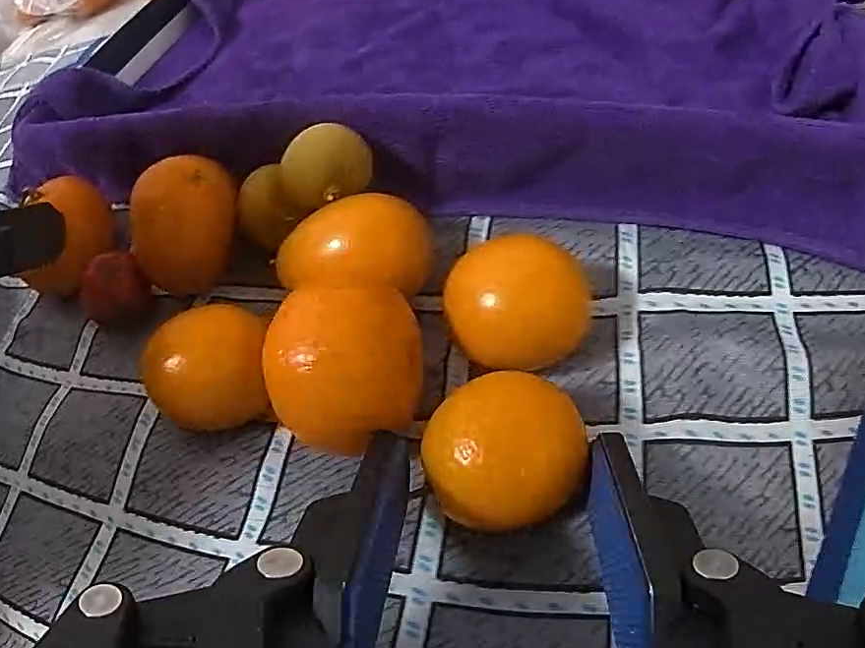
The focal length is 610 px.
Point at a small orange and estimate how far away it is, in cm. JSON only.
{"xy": [505, 449], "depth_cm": 10.2}
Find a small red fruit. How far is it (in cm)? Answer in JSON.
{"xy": [117, 294], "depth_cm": 15.9}
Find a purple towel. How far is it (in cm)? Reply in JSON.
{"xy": [592, 59], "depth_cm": 21.8}
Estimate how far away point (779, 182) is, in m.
0.15
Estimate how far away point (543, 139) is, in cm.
15.5
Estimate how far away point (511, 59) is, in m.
0.22
